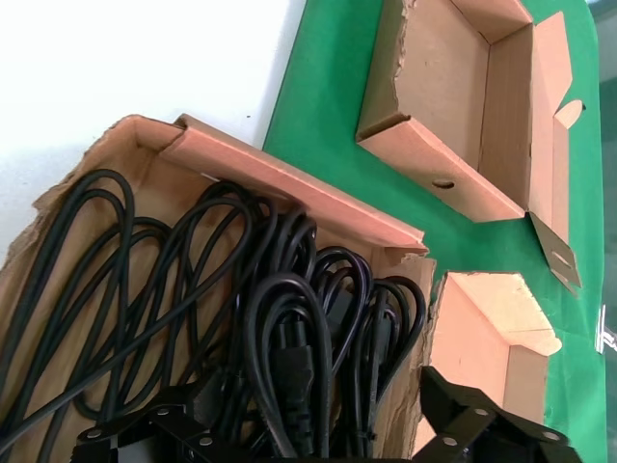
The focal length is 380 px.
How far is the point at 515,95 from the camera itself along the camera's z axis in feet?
1.329

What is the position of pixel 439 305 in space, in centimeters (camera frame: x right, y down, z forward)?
(9.8, 5.5, 28.7)

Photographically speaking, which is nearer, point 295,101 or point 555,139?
point 295,101

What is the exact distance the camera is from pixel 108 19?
0.218 meters

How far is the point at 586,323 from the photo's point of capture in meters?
0.501

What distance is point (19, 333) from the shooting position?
0.151 meters

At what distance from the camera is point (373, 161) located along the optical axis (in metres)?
0.316

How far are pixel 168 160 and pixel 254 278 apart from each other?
0.271 feet

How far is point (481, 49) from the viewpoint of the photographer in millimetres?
446

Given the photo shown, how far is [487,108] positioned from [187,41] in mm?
337

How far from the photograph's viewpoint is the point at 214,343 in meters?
0.212

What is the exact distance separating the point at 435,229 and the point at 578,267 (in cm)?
30.9

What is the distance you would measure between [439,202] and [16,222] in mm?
319

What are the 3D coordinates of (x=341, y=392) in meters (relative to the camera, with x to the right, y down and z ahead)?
(0.020, 0.102, 0.242)

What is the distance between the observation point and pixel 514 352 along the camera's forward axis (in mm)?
389

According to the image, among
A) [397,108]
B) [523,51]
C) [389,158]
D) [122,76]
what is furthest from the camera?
[523,51]

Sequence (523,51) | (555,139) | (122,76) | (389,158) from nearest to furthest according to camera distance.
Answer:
1. (122,76)
2. (389,158)
3. (523,51)
4. (555,139)

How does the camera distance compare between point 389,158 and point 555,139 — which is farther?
point 555,139

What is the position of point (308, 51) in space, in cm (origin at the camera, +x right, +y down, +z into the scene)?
(-0.2, -14.0, 29.0)

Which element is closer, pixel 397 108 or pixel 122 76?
pixel 122 76

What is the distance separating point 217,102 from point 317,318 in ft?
0.511

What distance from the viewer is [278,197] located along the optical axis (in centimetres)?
23.2

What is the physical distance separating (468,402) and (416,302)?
0.146 m
